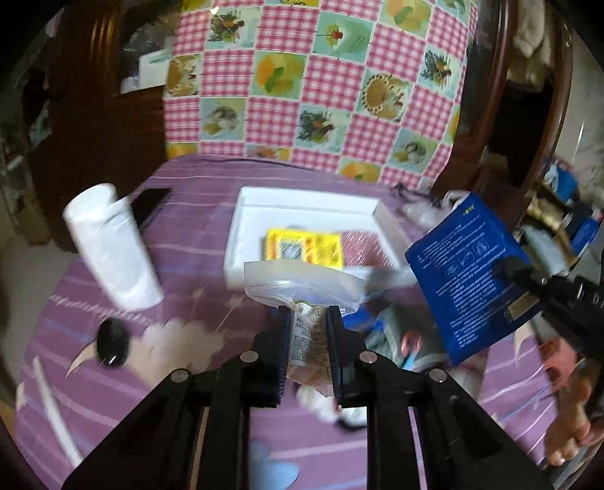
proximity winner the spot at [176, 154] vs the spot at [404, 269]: the spot at [404, 269]
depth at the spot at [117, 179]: 0.57m
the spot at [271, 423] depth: 0.17m
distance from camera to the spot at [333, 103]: 0.45m
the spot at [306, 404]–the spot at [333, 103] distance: 0.56m
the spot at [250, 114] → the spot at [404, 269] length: 0.48m
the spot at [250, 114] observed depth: 0.47m
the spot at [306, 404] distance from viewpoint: 0.18m
